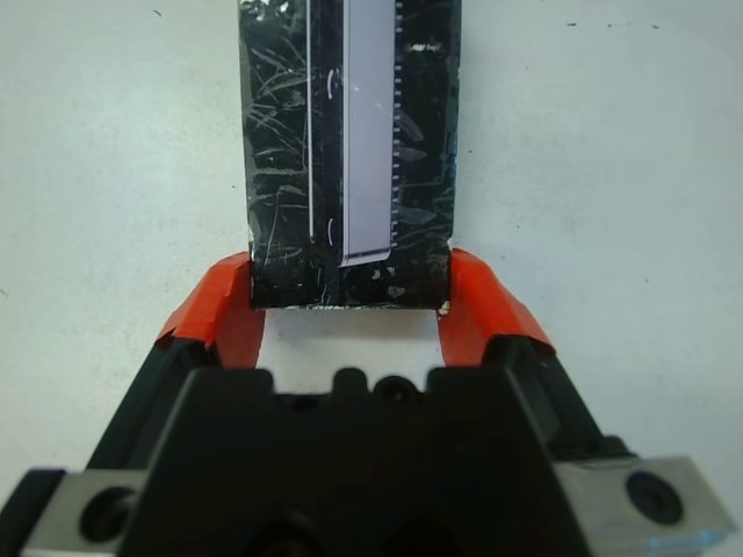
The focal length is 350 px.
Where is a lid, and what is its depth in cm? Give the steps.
Position in the image: (348, 139)
Endpoints: (245, 154), (455, 154)
Size in pixels = 455 - 245 = 210 px
True size ~ 5.8 cm
Distance from the camera = focal length * true size / size in pixels = 350 * 5.8 / 210 = 9.7 cm
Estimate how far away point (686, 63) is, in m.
0.134
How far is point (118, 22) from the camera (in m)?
0.121
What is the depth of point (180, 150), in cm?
12.2
